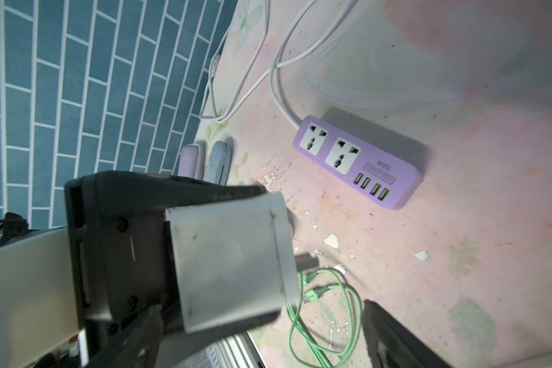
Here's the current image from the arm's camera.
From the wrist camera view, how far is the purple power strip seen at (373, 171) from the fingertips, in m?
The gap is 0.200 m.
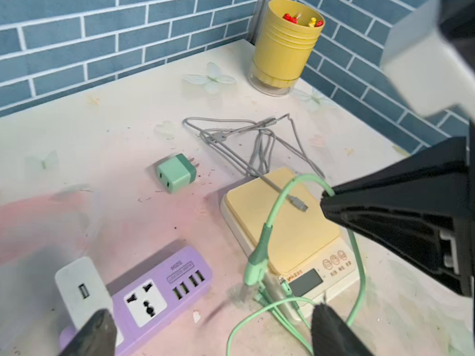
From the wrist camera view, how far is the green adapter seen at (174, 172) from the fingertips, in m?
The gap is 0.351 m.
